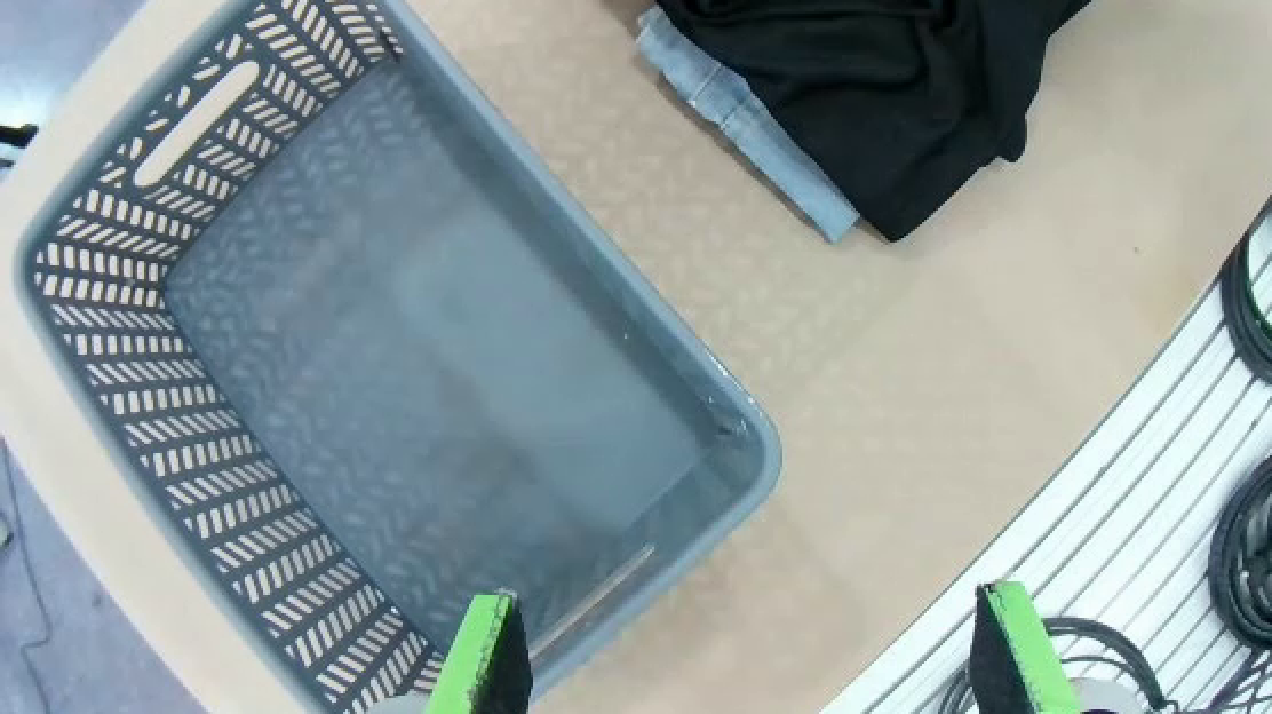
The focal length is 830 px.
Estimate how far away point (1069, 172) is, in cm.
44.7
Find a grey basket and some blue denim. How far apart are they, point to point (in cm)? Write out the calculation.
Grey basket: pixel (390, 385), depth ≈ 41.0 cm
Blue denim: pixel (710, 88), depth ≈ 40.5 cm
Gap in the image plane ≈ 22.7 cm
Depth gap = 41.0 - 40.5 = 0.5 cm
Total distance = √(gap in the image plane² + depth gap²) = √(22.7² + 0.5²) = 22.7 cm
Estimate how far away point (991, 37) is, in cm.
37.9
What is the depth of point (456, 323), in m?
0.414
